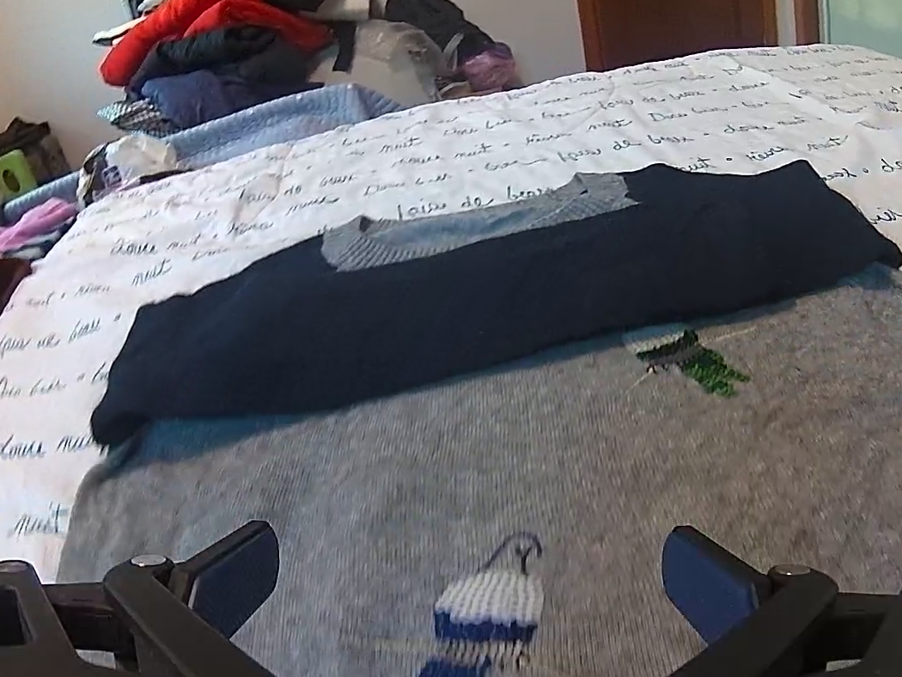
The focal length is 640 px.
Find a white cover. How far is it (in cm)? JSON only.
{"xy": [9, 442], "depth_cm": 32.3}
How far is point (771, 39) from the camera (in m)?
2.289
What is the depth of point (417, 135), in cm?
63.7
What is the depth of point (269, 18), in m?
1.589
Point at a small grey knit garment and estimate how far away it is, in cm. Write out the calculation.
Location: (362, 244)
Endpoints: (321, 250), (626, 191)
Apparent size = √((626 − 321)² + (250 − 191)²) = 311 px
True size ≈ 20.9 cm
Depth = focal length × true size ÷ apparent size = 640 × 20.9 ÷ 311 = 43.0 cm
